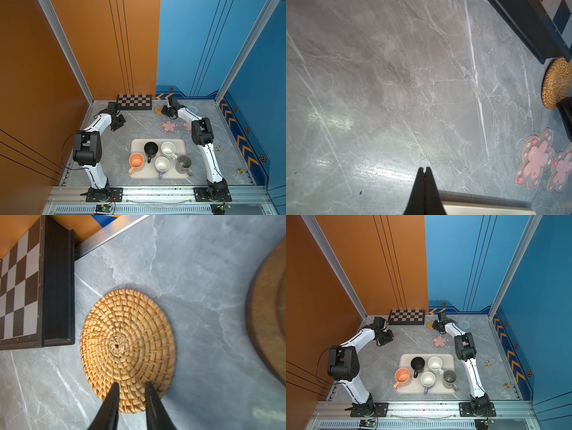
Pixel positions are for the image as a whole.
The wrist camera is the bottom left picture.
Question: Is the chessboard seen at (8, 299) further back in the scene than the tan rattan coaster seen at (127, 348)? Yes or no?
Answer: Yes.

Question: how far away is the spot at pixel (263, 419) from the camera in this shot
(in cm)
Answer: 7.7

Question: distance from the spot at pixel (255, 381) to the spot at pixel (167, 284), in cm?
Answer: 8.2

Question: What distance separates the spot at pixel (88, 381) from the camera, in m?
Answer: 0.128

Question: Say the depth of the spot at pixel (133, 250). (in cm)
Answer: 12.2

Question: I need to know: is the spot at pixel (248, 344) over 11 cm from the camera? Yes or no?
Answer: No.

